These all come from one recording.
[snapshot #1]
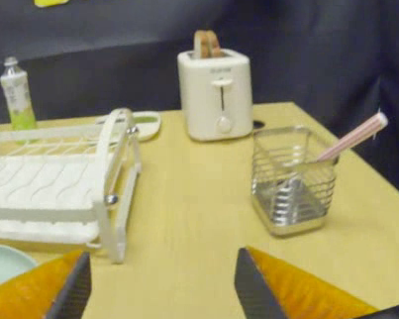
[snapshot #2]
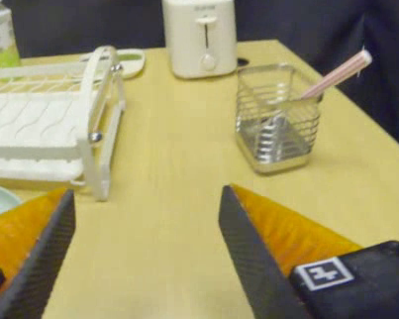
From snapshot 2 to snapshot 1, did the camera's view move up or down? up
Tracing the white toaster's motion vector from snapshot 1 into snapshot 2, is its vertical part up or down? up
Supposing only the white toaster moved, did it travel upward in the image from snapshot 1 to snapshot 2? yes
